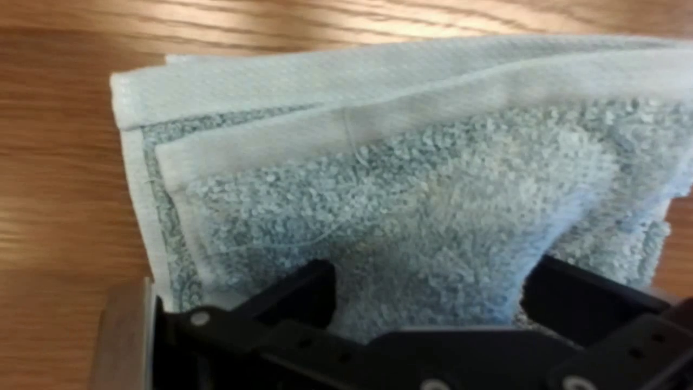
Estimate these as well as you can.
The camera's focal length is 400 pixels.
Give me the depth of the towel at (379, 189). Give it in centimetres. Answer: 14.0
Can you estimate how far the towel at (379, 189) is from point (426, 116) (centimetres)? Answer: 3.0
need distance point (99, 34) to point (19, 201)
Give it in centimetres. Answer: 6.6
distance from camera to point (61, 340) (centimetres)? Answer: 15.1
